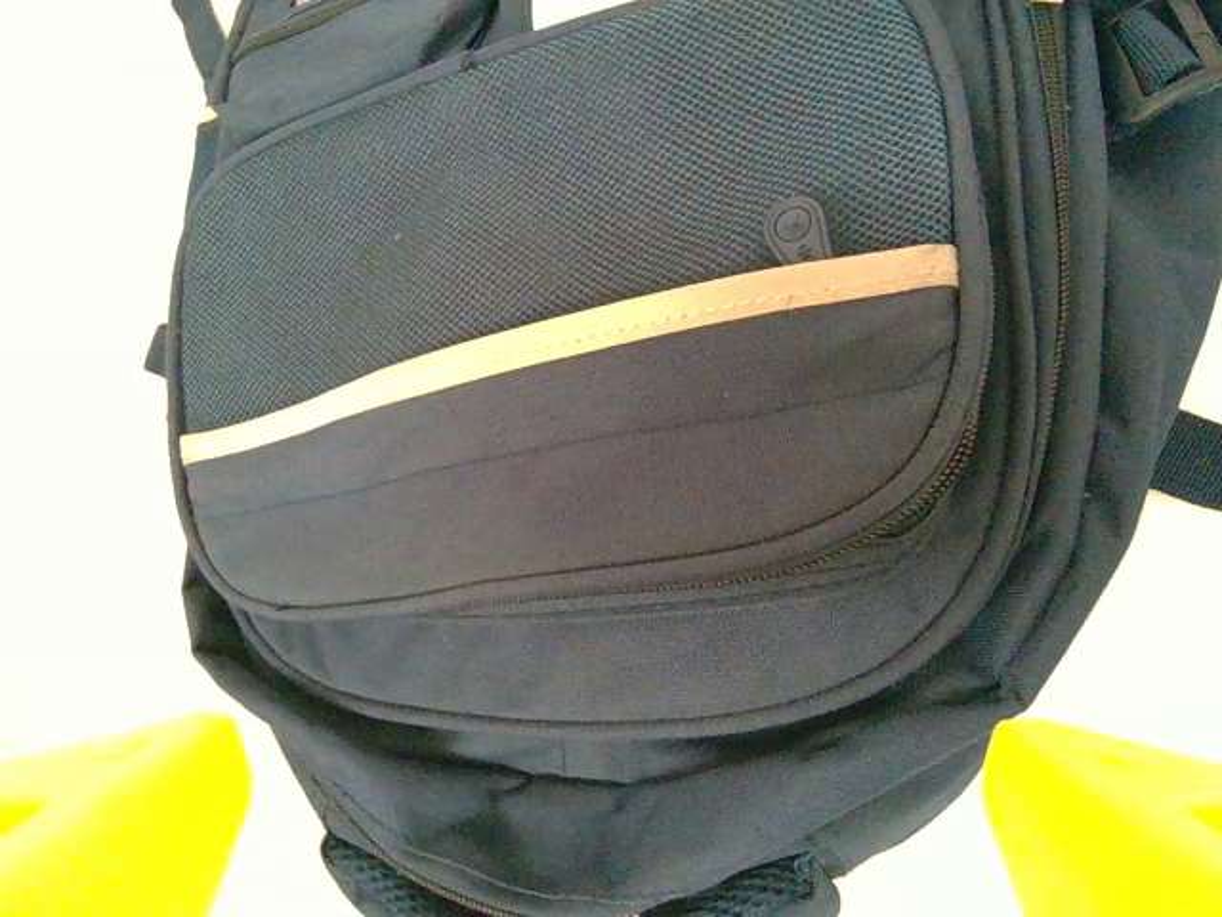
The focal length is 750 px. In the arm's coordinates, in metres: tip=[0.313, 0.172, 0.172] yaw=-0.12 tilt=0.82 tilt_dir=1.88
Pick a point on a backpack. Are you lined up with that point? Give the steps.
Backpack: pixel (676, 381)
Where the gripper would land if it went straight down: (781, 706)
Gap right in the image: about -0.014 m
Gap up in the image: about 0.073 m
Image right, in the arm's axes = (cos(yaw), sin(yaw)) = (cos(-0.12), sin(-0.12)) = (0.993, -0.120)
Image up, in the arm's axes = (-sin(yaw), cos(yaw)) = (0.120, 0.993)
Move = gap right * image right + gap up * image up = -0.014 * (0.993, -0.120) + 0.073 * (0.120, 0.993) = (-0.005, 0.074) m
New position = tip + move = (0.313, 0.172) + (-0.005, 0.074) = (0.308, 0.246) m
Length of the move = sqrt((-0.005)^2 + 0.074^2) = 0.074 m
Lined up (within 0.02 m)? 0.074 >= 0.02, so no
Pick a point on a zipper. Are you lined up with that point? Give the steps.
Zipper: pixel (1054, 46)
Where the gripper would land if it went straight down: (781, 706)
Gap right in the image: about 0.078 m
Gap up in the image: about 0.152 m
Image right, in the arm's axes = (cos(yaw), sin(yaw)) = (cos(-0.12), sin(-0.12)) = (0.993, -0.120)
Image up, in the arm's axes = (-sin(yaw), cos(yaw)) = (0.120, 0.993)
Move = gap right * image right + gap up * image up = 0.078 * (0.993, -0.120) + 0.152 * (0.120, 0.993) = (0.096, 0.142) m
New position = tip + move = (0.313, 0.172) + (0.096, 0.142) = (0.409, 0.314) m
Length of the move = sqrt(0.096^2 + 0.142^2) = 0.171 m
Lined up (within 0.02 m)? 0.171 >= 0.02, so no
